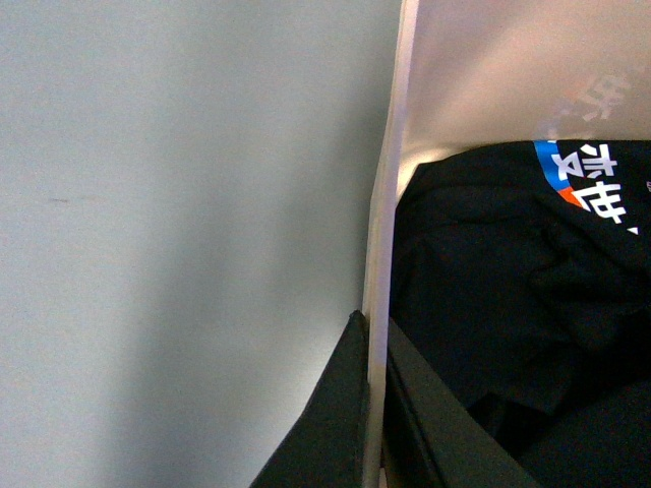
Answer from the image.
Query: For the log: distance between the point at [595, 68] and the plain grey floor at [153, 254], in inches? Just the number.
Result: 11.8
Query: Between the point at [32, 281] and the point at [130, 423], how far is it, in inches? Just the number.
Result: 5.3
Query: The point at [595, 68] and the plain grey floor at [153, 254]: which of them is farther from the lens?
Result: plain grey floor at [153, 254]
